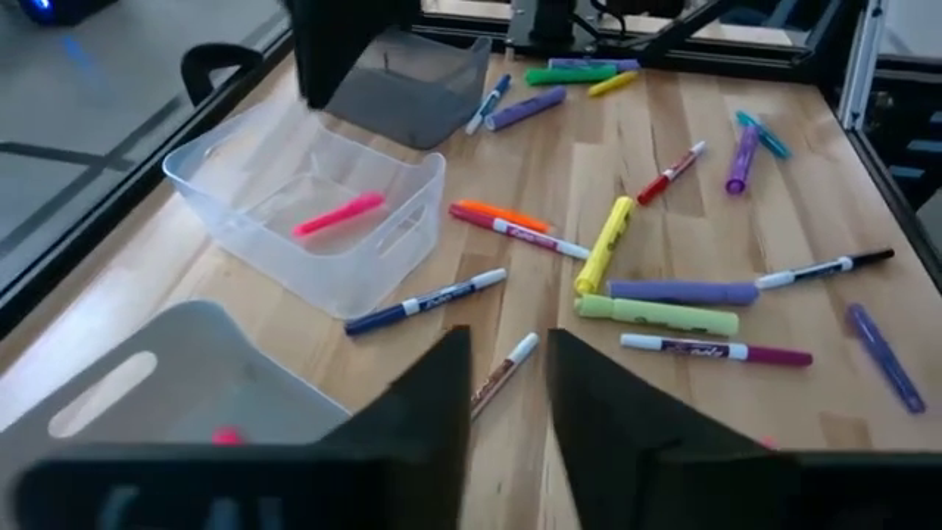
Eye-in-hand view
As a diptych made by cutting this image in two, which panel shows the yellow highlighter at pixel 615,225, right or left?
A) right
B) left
A
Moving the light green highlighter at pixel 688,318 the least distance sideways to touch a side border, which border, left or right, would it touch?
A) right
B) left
A
